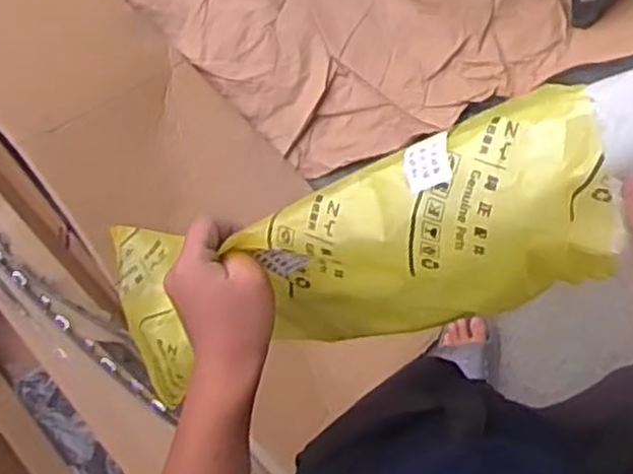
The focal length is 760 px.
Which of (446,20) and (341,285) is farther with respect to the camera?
(446,20)

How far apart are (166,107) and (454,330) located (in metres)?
0.70

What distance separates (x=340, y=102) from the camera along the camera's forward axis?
1526 millimetres

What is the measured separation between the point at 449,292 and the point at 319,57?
106.7 cm

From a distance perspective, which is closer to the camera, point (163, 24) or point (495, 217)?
point (495, 217)

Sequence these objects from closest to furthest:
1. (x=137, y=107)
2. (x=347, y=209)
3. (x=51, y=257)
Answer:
1. (x=347, y=209)
2. (x=51, y=257)
3. (x=137, y=107)

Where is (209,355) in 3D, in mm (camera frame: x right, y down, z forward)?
(-76, 85, 552)

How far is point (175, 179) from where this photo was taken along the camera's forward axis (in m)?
1.48

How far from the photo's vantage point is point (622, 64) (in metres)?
1.44

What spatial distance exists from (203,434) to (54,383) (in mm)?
946

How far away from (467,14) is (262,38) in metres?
0.41

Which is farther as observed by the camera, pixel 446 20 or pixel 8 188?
pixel 446 20

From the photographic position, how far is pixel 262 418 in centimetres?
127.4

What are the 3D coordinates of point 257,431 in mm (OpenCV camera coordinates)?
(-97, 325, 1277)

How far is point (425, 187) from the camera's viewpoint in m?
0.49

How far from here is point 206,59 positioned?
1544 millimetres

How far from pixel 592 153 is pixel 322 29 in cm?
117.1

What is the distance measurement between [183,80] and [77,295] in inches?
19.08

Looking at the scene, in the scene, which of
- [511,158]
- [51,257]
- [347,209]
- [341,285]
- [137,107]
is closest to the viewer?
[511,158]

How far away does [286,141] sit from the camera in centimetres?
153.2

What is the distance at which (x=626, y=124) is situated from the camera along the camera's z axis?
42.2 cm

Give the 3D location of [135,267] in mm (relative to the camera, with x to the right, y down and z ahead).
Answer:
(-169, 29, 729)

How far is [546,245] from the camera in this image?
490mm
